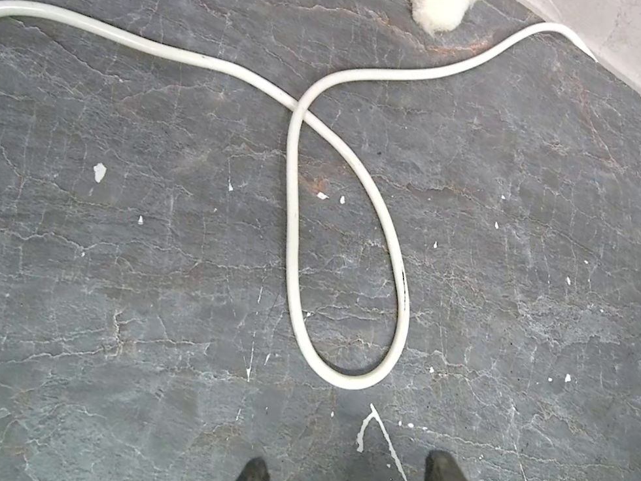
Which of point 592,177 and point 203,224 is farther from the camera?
point 592,177

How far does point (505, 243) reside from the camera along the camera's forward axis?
32.3cm

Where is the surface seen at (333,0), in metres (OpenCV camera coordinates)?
(0.011, -0.174, 0.339)

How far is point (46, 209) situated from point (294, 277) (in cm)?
13.6

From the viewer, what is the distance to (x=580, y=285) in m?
0.332

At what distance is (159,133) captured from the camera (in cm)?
27.2

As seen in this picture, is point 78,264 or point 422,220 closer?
point 78,264

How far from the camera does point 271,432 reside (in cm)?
24.4

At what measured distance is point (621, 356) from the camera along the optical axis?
1.069ft

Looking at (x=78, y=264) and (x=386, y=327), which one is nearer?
(x=78, y=264)

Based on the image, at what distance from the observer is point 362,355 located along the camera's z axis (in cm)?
26.9

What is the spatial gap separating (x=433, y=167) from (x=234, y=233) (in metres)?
0.155

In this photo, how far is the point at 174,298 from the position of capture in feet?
0.816

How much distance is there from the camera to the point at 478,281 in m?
0.307

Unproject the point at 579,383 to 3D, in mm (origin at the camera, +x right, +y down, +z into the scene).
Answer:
(189, 97, 308)

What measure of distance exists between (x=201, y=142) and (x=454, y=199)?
7.09 inches

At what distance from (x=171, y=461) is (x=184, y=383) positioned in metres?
0.035

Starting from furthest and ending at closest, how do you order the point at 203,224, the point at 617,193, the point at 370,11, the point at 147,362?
the point at 617,193, the point at 370,11, the point at 203,224, the point at 147,362

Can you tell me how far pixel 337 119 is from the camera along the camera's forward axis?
0.310 metres

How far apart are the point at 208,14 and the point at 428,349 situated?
0.257 metres

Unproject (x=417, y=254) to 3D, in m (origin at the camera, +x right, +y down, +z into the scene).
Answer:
(0.068, 0.009, 0.299)

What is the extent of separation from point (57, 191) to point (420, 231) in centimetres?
22.1

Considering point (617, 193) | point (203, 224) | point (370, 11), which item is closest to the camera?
point (203, 224)
